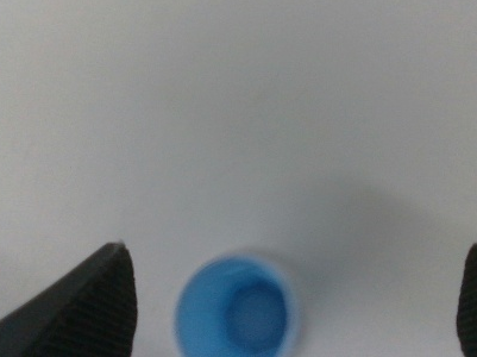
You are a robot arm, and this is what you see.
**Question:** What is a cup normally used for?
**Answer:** It is normally used for holding drinks.

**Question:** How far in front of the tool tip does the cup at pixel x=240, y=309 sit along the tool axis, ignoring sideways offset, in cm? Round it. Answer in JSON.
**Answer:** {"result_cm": 20}

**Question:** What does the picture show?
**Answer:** A blue cup-like container stands on a plain pale surface, with dark gripper fingers at the lower edges.

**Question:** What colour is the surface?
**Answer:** Light grey

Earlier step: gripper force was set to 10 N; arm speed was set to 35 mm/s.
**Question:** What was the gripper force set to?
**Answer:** 10 N

